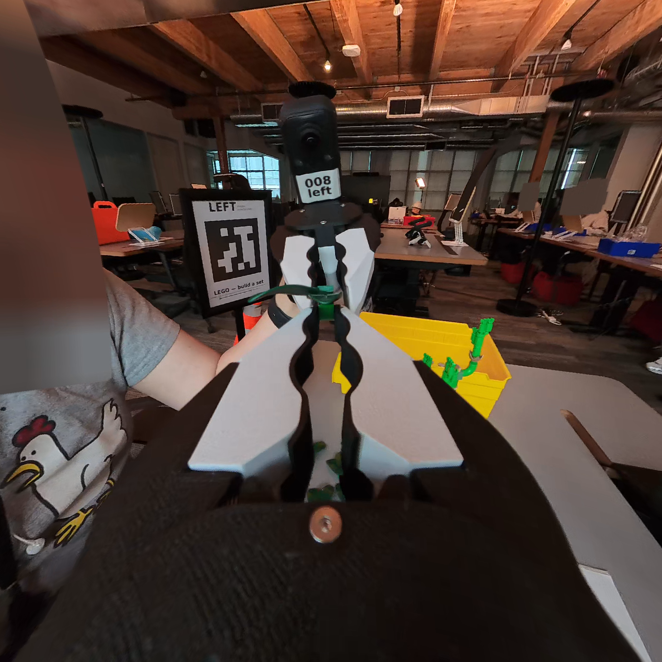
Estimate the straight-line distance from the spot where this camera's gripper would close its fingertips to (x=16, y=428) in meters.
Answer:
0.351

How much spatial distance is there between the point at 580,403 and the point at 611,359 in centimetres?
228.8

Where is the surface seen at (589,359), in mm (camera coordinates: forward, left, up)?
(2115, -1970, -217)

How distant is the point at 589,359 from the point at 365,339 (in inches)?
110.63

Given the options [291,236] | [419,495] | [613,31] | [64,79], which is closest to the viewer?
[419,495]

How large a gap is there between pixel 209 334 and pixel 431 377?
2.514m

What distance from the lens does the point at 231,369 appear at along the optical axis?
0.092m

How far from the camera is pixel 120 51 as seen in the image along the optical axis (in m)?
4.305

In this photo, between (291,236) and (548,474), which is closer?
(291,236)

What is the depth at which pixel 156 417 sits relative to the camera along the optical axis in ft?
1.978

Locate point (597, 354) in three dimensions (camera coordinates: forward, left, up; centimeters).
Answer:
(220.1, -211.1, -18.7)

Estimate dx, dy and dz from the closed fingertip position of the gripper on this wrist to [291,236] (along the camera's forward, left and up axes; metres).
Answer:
(0.084, 0.032, 0.067)

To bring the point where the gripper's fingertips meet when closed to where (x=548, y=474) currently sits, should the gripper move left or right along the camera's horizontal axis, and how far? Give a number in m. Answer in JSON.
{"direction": "right", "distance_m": 0.311}

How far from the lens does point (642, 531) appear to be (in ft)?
1.077

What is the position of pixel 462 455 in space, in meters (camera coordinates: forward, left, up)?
(0.066, -0.031, -0.029)

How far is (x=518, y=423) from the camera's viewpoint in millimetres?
487

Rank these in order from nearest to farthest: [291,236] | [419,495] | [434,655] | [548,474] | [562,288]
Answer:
1. [434,655]
2. [419,495]
3. [291,236]
4. [548,474]
5. [562,288]

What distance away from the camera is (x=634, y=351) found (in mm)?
2248

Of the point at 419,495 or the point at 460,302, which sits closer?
the point at 419,495

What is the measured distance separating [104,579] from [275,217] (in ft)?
10.947

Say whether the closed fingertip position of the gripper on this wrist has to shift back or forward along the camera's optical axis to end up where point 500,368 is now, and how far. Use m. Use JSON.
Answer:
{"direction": "forward", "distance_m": 0.318}

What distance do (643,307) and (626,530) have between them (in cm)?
327.4

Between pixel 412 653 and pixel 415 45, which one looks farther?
pixel 415 45

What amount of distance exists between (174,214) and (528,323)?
5.009m

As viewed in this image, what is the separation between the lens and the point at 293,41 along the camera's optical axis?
14.809 ft

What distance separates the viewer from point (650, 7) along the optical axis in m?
3.411

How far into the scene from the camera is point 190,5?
2.253 meters
